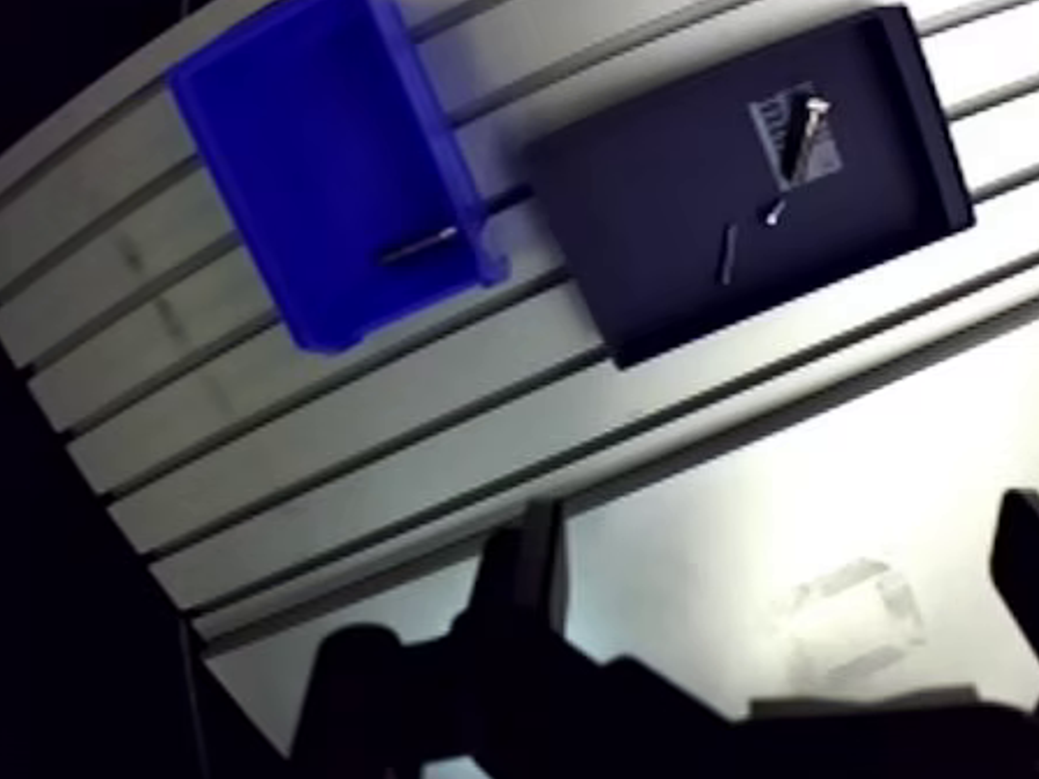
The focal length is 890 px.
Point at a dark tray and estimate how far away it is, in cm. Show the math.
Location: (657, 170)
Edge pixels: (707, 70), (799, 295)
Span in pixels = sqrt((799 - 707)**2 + (295 - 70)**2) = 243 px
Actual span ~ 12.9 cm
Distance from the camera = focal length * actual span / span in pixels = 890 * 12.9 / 243 = 47.2 cm
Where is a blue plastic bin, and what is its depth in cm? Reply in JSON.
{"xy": [323, 135], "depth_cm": 43.3}
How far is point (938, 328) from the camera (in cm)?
49.8
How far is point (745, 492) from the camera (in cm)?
52.0
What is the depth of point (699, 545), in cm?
53.2
